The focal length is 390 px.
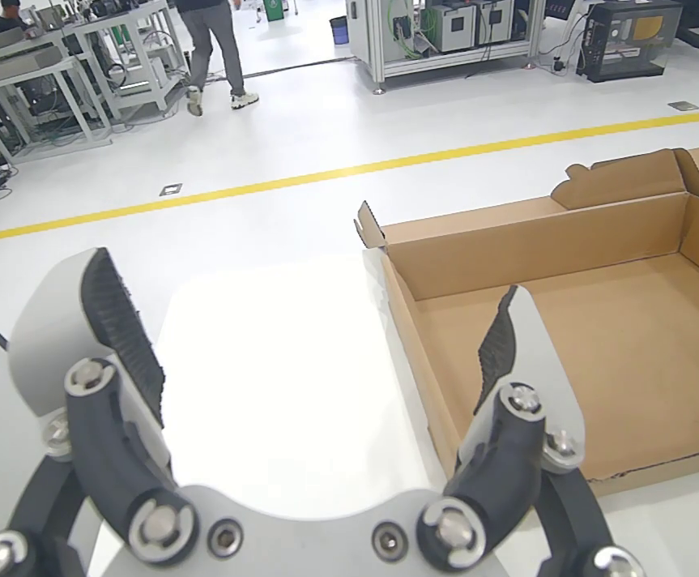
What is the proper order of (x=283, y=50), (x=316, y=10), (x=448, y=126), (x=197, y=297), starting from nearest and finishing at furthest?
(x=197, y=297), (x=448, y=126), (x=283, y=50), (x=316, y=10)

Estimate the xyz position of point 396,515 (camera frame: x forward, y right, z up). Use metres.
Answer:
(0.065, 0.008, -0.037)

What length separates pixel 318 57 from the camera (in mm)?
3732

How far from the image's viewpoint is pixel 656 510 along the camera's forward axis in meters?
0.260

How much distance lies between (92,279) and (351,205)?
5.917 ft

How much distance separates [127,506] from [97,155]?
3418 mm

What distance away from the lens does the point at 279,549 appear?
58mm

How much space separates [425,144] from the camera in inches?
85.61

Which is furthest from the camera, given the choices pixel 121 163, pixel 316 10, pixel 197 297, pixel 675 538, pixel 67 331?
pixel 316 10

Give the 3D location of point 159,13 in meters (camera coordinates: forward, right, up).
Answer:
(3.429, -1.860, 2.713)

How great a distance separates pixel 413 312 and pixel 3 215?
299.0 cm

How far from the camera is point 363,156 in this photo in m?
2.173

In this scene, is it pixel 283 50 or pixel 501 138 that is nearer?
pixel 501 138

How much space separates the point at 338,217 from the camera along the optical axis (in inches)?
70.56

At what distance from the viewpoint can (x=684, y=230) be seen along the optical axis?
0.411 m

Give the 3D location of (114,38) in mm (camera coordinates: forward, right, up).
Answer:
(3115, -2114, 2265)

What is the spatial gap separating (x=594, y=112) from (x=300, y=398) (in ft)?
8.535

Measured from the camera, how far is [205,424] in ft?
1.087

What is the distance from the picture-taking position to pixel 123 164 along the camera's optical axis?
8.292 ft

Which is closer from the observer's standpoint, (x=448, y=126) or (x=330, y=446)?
(x=330, y=446)

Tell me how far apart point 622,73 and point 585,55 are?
26.2cm

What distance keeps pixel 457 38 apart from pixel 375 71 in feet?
2.000

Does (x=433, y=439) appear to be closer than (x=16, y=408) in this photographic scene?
Yes
